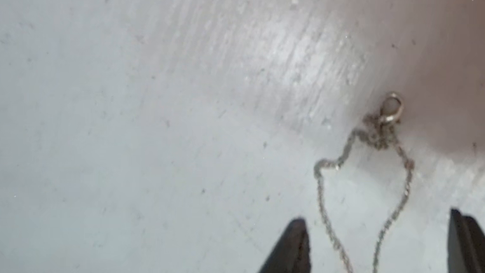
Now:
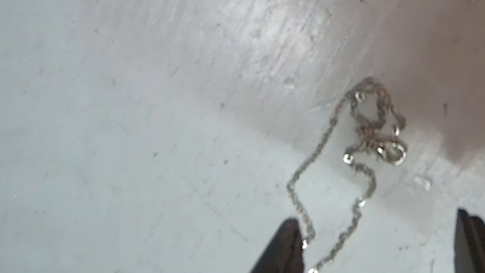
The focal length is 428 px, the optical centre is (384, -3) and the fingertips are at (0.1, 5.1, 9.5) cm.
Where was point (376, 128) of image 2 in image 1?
[407, 163]
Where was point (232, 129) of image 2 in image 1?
[274, 167]
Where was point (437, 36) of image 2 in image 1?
[464, 78]
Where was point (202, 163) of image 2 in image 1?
[245, 200]
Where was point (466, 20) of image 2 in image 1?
out of view
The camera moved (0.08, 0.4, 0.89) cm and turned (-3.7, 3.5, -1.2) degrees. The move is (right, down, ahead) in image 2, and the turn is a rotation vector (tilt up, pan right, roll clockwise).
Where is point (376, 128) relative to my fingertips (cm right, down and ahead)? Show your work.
Match in image 1: (407, 163)
Lens distortion: small
With the camera's turn undone = (407, 163) rotated by (3.7, -3.5, 1.2) degrees = (377, 132)
Parallax in y = 132 - 128 = 4 px, too small to triangulate
Depth by eye ~ 11.3 cm
Right of the camera ~ -0.2 cm
Down from the camera ~ 3.2 cm
Offset = (right, down, depth) - fingertips = (-0.2, 3.2, 11.3) - (0.1, 5.1, 9.5) = (-0.3, -1.9, 1.8) cm
If I closed now, would that point be between the fingertips? no
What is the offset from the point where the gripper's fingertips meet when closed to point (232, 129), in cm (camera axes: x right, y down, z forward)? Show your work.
Match in image 1: (274, 167)
Lens distortion: small
With the camera's turn undone = (274, 167) rotated by (3.7, -3.5, 1.2) degrees = (245, 136)
Parallax in x = 245 - 232 = 13 px
Pixels from centre = 245 - 384 = -139 px
Depth = (focal length * move right - pixels from centre * move ahead) / parallax = (428 * 0.08 - (-139) * 0.89) / 13 = (34.24 - (-123.71)) / 13 = 157.95 / 13 = 12.1 cm
Right of the camera ~ -4.3 cm
Down from the camera ~ 3.5 cm
Offset = (right, down, depth) - fingertips = (-4.3, 3.5, 12.1) - (0.1, 5.1, 9.5) = (-4.4, -1.6, 2.6) cm
If I closed now, would that point be between the fingertips? no
